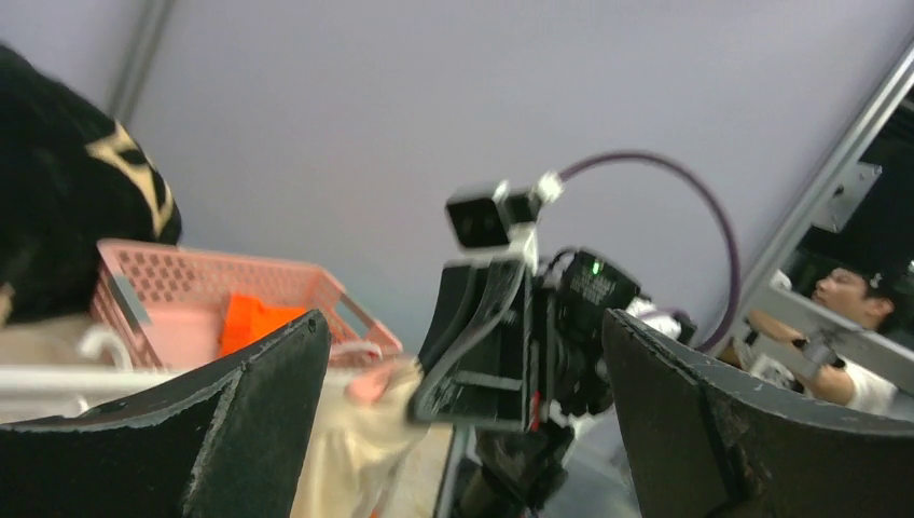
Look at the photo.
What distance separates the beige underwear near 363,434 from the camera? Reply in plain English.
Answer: Around 19.2 cm.
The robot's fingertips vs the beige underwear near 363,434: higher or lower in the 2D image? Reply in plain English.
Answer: In the 2D image, the robot's fingertips appear higher than the beige underwear near 363,434.
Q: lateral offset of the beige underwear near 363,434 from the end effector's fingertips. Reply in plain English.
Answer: 4.2 cm to the left, approximately.
